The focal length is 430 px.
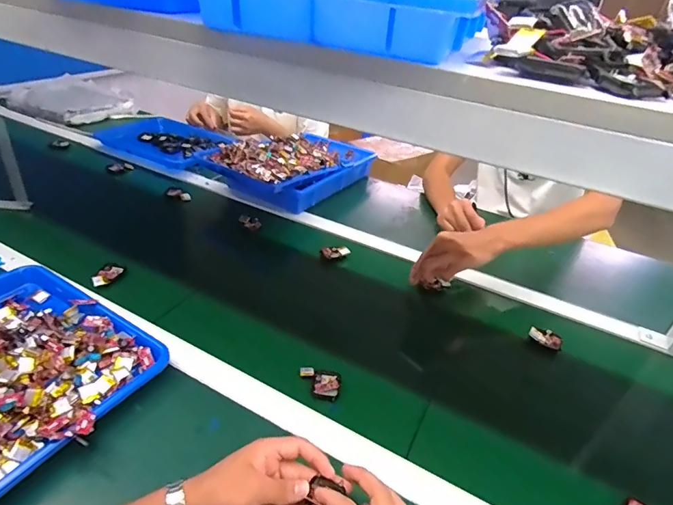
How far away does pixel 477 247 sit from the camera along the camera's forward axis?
694mm

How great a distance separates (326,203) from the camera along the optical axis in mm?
1013

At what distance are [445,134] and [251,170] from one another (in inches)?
24.65

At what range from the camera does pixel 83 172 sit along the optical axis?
1.123 metres

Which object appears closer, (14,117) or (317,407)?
(317,407)

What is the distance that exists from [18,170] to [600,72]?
5.068ft

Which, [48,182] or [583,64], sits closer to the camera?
[583,64]

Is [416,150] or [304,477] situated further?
[416,150]

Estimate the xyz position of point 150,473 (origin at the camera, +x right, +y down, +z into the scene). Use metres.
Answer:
(-0.207, 0.247, 0.476)

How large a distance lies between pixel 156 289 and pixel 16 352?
0.246m

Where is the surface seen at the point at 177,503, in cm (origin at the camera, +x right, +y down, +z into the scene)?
(-14.1, 22.2, 37.8)

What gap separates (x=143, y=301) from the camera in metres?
0.713

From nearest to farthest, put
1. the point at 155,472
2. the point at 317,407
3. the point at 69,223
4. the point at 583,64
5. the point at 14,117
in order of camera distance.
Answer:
the point at 583,64 < the point at 155,472 < the point at 317,407 < the point at 69,223 < the point at 14,117

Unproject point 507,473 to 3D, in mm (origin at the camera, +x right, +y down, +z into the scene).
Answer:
(208, 268, 518)

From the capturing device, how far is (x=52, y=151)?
1.161m

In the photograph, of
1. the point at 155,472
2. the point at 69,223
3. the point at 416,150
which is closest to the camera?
the point at 155,472

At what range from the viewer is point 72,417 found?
46.7 cm

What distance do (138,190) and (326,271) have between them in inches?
23.41

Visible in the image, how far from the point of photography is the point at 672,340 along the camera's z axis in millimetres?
676

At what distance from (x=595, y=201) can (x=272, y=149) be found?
642mm

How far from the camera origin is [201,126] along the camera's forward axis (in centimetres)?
129.0

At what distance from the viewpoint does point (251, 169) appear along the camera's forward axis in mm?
875

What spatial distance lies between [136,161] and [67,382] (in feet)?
2.337
